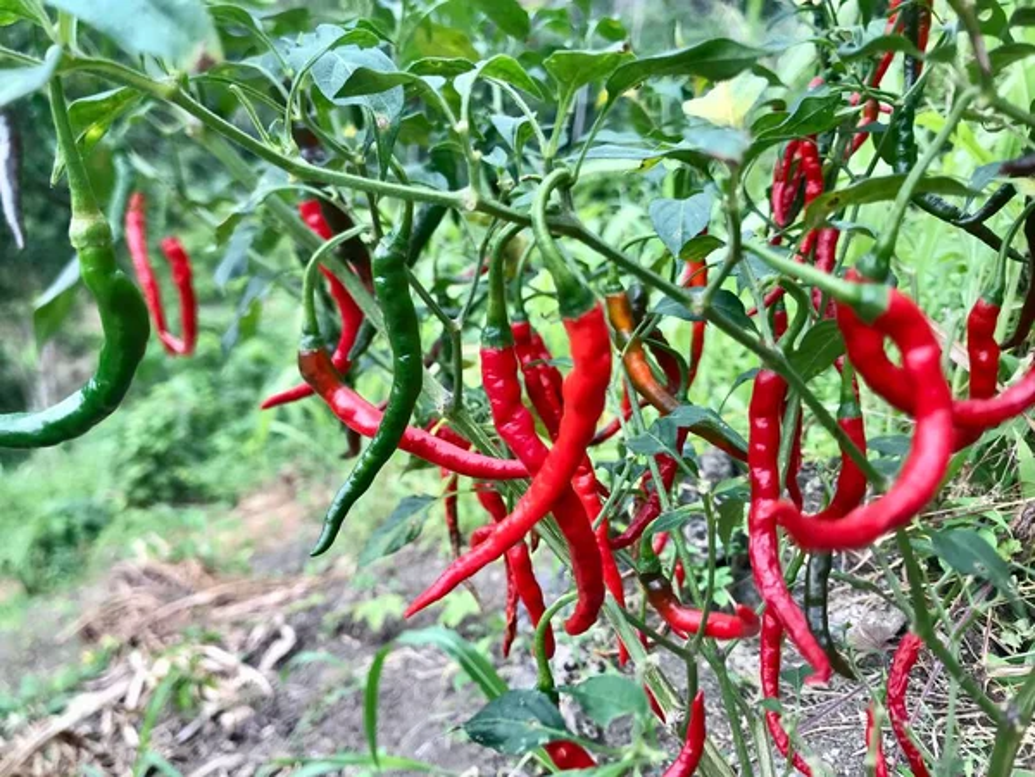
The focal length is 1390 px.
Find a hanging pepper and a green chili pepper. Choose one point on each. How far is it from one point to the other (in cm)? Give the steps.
Hanging pepper: pixel (575, 404), depth ≈ 49.5 cm
Green chili pepper: pixel (402, 372), depth ≈ 52.9 cm
Offset across the image ≈ 6.5 cm
Depth offset = 52.9 - 49.5 = 3.4 cm
Straight-line distance = sqrt(offset across the image^2 + depth offset^2) = sqrt(6.5^2 + 3.4^2) = 7.3 cm
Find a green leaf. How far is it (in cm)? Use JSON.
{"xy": [877, 194], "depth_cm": 46.3}
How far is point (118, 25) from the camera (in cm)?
39.9
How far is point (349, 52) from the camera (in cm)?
52.5
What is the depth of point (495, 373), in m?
0.53
